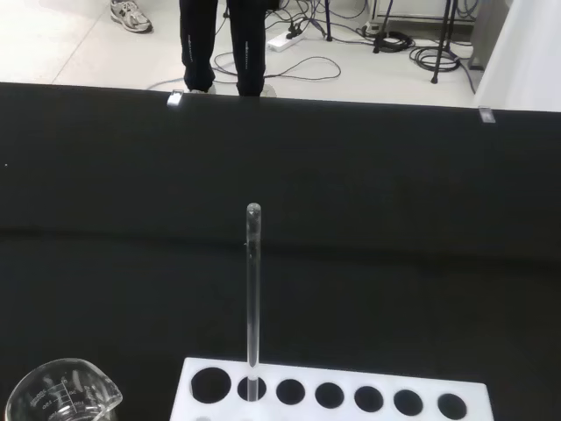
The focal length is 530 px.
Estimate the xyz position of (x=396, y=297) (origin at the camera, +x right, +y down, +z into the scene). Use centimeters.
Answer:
(12.1, 9.2, 57.3)

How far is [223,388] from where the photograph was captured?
39.6 centimetres

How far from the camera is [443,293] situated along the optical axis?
580mm

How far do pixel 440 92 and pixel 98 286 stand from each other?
6.971ft

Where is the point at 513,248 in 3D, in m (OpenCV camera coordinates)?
(0.270, 0.044, 0.634)

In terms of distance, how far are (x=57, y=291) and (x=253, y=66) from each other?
1631mm

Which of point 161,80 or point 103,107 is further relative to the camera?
point 161,80

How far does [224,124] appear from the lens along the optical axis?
81.3 cm

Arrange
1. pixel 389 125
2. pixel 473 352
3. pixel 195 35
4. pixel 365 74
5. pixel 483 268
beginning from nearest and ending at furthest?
pixel 473 352 < pixel 483 268 < pixel 389 125 < pixel 195 35 < pixel 365 74

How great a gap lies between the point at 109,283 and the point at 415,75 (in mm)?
2206

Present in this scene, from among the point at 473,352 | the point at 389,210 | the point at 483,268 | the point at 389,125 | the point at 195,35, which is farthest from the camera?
the point at 195,35

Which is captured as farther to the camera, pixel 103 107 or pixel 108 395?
pixel 103 107

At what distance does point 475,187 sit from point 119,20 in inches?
95.48

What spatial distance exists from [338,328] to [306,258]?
0.327 ft

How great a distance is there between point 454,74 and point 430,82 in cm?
14.3

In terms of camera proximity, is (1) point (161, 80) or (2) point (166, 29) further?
(2) point (166, 29)

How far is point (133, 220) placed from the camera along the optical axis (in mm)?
648

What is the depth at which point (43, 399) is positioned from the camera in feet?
1.32

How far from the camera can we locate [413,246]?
0.63 metres

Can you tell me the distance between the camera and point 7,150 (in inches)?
29.32

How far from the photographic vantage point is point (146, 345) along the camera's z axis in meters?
0.52

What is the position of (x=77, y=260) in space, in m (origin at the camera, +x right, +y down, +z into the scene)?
(-0.228, 0.054, 0.598)

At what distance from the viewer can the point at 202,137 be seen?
0.79m
